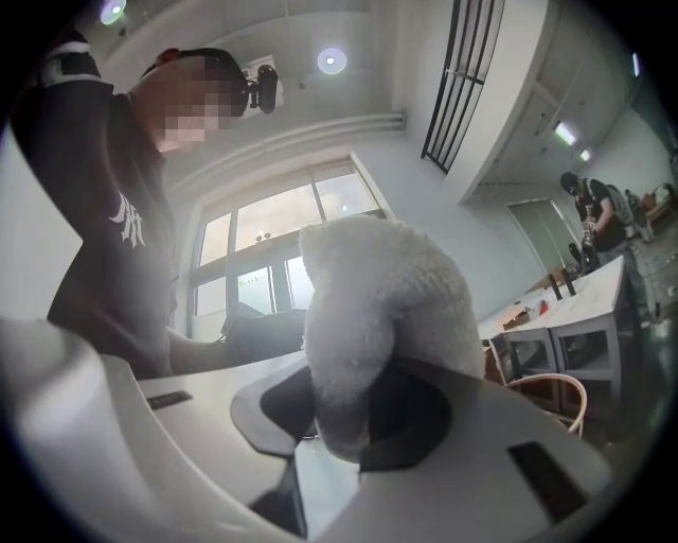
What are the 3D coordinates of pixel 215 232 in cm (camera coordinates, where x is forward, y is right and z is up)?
(278.6, -264.9, 76.5)

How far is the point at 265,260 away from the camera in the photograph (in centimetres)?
231.0

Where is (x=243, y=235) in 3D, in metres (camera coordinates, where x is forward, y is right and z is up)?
(2.623, -1.817, 0.612)

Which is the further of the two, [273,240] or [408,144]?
[408,144]

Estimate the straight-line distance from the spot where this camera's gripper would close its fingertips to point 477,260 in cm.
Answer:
251.6

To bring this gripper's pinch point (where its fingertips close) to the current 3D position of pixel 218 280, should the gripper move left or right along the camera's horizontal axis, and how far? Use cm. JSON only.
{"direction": "left", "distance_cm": 211.2}

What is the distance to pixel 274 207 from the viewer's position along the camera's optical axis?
2828mm

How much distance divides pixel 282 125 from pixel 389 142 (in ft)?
7.604

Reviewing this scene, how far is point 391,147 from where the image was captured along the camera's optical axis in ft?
9.441

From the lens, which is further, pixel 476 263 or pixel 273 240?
pixel 273 240

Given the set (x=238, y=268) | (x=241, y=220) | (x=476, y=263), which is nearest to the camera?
(x=476, y=263)

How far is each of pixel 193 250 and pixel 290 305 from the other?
2.514 metres

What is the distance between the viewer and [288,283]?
85.20 inches

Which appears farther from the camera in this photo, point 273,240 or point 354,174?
point 354,174

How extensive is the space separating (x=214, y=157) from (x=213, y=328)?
3.316 m

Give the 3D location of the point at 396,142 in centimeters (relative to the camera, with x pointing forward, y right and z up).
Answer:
(297.6, 123.7, 288.6)

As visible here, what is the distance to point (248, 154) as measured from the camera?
265.1 centimetres

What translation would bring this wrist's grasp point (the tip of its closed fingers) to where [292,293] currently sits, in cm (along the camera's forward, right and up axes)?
(203.5, -67.7, -27.7)

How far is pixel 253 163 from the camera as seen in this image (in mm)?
2863

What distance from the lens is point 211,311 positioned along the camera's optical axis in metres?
2.138

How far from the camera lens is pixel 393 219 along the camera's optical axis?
7.202 ft

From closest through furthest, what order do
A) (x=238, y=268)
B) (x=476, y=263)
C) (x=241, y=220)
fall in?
(x=476, y=263)
(x=238, y=268)
(x=241, y=220)

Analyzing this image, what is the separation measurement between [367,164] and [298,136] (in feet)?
5.324

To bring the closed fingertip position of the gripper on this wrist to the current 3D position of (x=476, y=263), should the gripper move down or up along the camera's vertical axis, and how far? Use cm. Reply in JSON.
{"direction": "up", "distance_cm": 13.2}

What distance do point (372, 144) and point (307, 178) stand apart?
1.617m

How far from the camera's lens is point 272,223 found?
8.737 feet

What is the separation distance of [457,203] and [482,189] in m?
0.843
